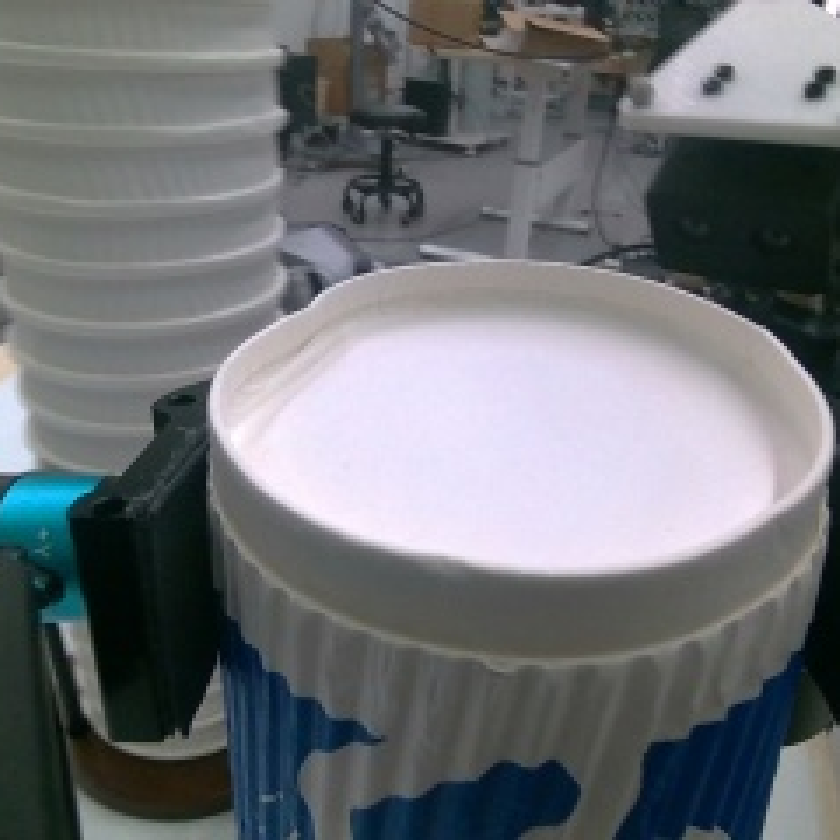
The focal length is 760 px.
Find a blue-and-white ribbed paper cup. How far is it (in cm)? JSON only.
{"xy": [523, 442], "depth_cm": 7.9}
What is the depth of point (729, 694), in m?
0.07
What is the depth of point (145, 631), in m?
0.08
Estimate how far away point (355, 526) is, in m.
0.07
